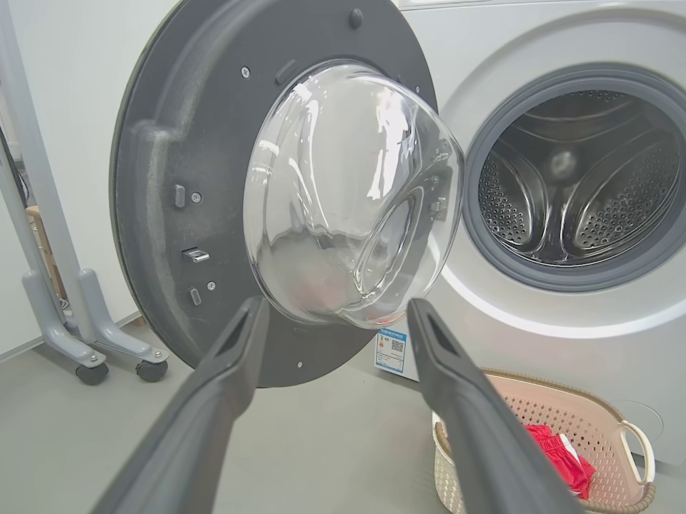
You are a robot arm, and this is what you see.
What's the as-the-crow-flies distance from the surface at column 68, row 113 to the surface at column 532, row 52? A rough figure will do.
33 in.
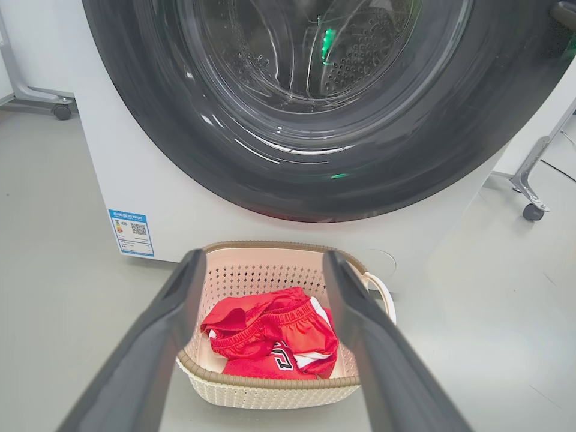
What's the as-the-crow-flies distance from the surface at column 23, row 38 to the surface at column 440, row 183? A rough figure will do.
47 in.
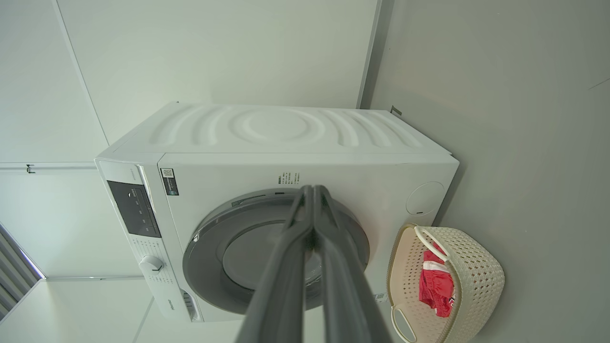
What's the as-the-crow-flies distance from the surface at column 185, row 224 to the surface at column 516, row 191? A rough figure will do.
27 in.
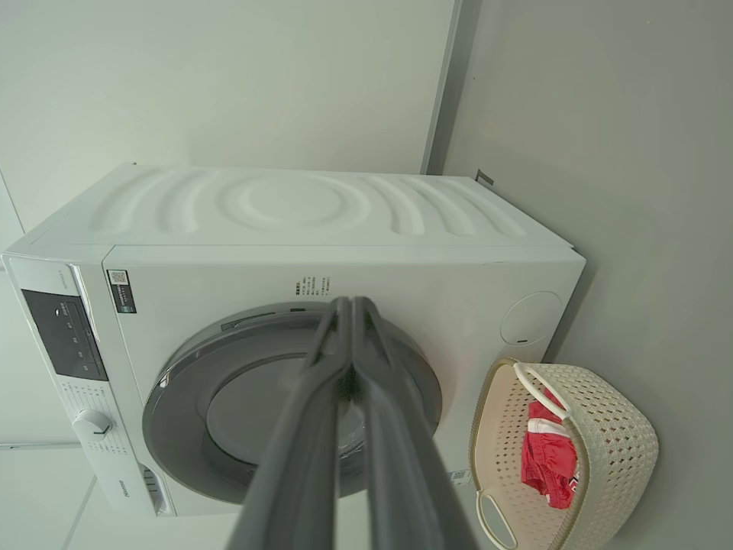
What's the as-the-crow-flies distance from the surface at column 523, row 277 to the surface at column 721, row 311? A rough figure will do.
8 in.
